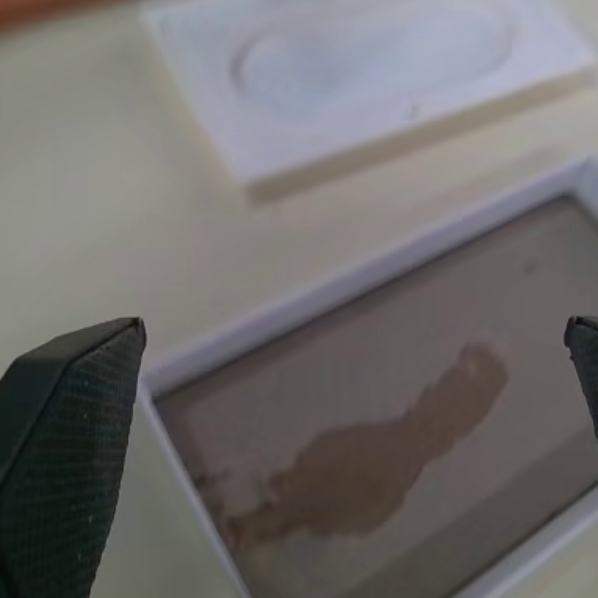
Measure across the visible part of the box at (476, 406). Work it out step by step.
True size ≈ 9.2 cm
Edge pixels: (393, 247), (554, 554)
Apparent size = √((554 - 393)² + (554 - 247)²) = 347 px
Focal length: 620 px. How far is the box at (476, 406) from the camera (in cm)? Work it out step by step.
Depth = focal length · true size / apparent size = 620 · 9.2 / 347 = 16.4 cm
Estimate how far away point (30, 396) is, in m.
0.068
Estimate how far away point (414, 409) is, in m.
0.168
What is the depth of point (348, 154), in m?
0.211
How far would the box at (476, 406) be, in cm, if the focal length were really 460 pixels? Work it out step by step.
Depth = focal length · true size / apparent size = 460 · 9.2 / 347 = 12.2 cm
